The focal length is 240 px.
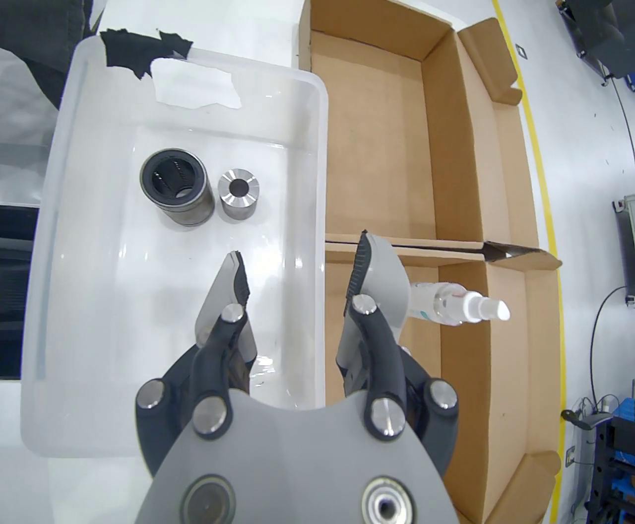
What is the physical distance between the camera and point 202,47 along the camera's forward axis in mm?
282

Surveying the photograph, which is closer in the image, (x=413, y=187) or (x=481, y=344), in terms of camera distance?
(x=481, y=344)

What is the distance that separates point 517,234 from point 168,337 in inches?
22.18

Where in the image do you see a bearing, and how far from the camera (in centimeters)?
(174,187), 23.5 centimeters

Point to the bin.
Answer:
(45, 224)

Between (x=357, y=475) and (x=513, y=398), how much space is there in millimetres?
411

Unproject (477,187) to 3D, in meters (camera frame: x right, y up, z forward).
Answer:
(0.206, 0.080, 0.283)

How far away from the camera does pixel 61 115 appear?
0.492 ft

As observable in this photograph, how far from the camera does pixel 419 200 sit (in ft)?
1.10

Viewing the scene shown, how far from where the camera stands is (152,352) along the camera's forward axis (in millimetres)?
235

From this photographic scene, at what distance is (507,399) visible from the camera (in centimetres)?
29.3

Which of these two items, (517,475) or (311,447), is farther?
(517,475)

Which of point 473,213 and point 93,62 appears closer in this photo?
point 93,62

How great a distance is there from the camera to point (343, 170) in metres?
0.31

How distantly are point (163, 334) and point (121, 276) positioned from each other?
73 mm

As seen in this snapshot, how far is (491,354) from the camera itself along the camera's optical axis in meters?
0.26

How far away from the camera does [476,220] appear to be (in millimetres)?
282

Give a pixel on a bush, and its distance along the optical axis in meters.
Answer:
(239,192), 0.228 meters

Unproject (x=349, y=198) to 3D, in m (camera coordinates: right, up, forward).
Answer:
(0.051, 0.069, 0.306)

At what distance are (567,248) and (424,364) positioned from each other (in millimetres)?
1976
